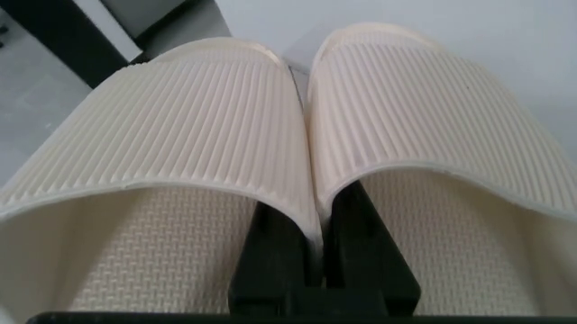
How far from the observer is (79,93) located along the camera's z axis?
187.6cm
